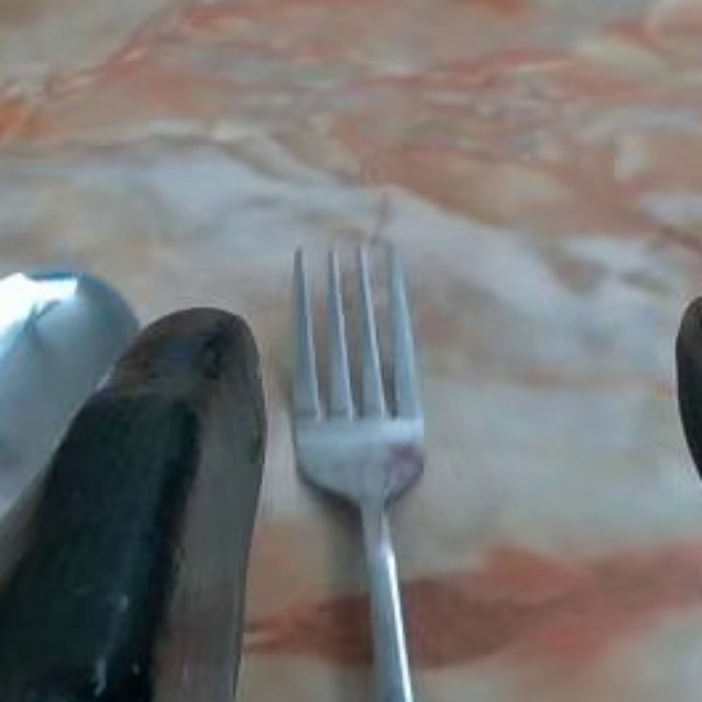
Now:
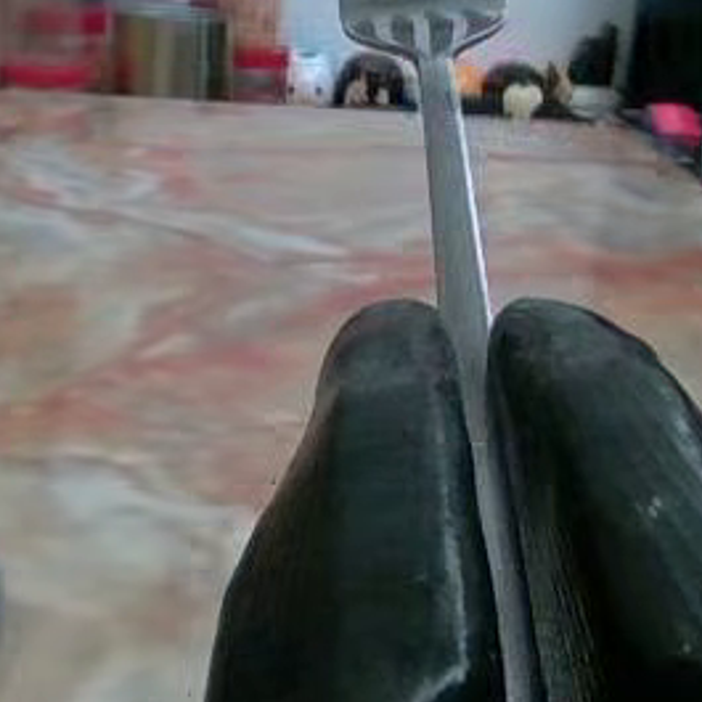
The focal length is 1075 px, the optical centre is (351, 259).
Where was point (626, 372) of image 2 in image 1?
on the gripper
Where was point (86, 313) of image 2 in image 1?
out of view
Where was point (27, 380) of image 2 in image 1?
[71, 42]
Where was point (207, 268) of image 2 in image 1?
out of view
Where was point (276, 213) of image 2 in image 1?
out of view
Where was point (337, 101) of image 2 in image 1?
out of view
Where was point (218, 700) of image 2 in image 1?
on the gripper
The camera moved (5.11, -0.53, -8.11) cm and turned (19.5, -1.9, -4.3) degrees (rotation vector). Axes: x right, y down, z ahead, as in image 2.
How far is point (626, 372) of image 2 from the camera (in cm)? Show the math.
In image 1: it moves with the camera, so can't triangulate
Depth ~ 7.9 cm
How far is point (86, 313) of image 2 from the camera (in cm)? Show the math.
In image 1: out of view, so can't triangulate
Depth ~ 47.3 cm
